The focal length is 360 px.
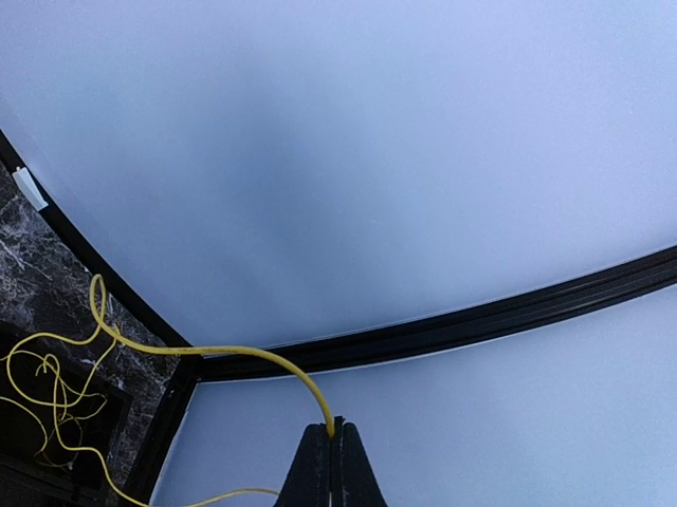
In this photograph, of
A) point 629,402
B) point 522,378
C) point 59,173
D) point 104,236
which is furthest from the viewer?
point 104,236

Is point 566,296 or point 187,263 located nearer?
point 566,296

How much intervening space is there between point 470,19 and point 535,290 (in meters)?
0.280

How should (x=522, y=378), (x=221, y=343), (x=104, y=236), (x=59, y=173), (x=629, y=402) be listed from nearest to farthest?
(x=629, y=402)
(x=522, y=378)
(x=59, y=173)
(x=104, y=236)
(x=221, y=343)

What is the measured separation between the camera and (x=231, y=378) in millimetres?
516

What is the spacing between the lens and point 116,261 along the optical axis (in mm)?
429

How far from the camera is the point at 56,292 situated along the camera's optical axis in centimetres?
34.1

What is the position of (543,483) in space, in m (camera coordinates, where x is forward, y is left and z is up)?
(0.227, -0.182, -0.194)

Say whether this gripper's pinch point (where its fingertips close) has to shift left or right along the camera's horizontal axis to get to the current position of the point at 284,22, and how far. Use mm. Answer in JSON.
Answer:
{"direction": "left", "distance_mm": 33}

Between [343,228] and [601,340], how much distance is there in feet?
0.953

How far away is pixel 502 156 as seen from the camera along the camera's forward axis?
0.869 ft

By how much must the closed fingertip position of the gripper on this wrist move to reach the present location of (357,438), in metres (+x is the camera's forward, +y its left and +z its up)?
(-0.012, -0.007, 0.006)

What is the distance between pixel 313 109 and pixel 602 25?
0.237 metres

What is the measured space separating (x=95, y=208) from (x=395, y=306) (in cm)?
37.3

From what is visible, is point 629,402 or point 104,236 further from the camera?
point 104,236

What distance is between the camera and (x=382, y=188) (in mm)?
305

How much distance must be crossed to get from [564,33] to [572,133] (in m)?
0.083

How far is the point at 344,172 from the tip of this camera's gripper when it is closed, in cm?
24.1

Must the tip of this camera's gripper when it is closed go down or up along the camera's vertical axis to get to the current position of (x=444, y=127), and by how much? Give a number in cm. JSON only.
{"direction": "up", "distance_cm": 15.0}

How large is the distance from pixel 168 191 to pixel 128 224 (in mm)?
86

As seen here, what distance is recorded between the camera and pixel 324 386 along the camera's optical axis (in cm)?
43.3

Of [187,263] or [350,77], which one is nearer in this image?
[350,77]

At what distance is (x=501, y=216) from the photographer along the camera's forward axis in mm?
301

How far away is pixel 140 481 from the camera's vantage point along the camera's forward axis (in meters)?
0.371

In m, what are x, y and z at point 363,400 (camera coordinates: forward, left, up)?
(0.391, -0.040, -0.168)

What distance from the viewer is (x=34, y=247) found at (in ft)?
1.070

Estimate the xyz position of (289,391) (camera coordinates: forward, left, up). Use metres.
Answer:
(0.453, 0.052, -0.181)
